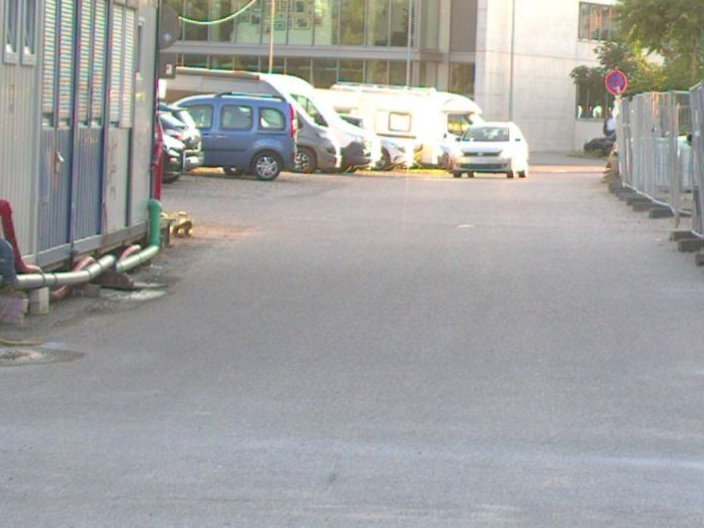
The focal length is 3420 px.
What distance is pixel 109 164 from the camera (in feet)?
99.8

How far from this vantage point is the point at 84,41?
94.1 feet

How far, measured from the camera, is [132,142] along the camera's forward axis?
32.3 meters

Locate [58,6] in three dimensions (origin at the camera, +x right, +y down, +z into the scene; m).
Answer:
(-2.31, -2.02, 27.06)

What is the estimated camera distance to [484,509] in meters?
13.9

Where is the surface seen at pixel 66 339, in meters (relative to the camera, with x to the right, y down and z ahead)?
(-2.03, 0.54, 24.48)

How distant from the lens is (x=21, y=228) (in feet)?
82.6

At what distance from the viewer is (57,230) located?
27.5 meters

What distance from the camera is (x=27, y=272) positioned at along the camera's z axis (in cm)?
2548

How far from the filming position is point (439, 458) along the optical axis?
639 inches

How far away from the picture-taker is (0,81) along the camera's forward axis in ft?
79.0

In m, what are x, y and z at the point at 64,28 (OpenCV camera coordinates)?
(-2.28, -1.86, 27.32)
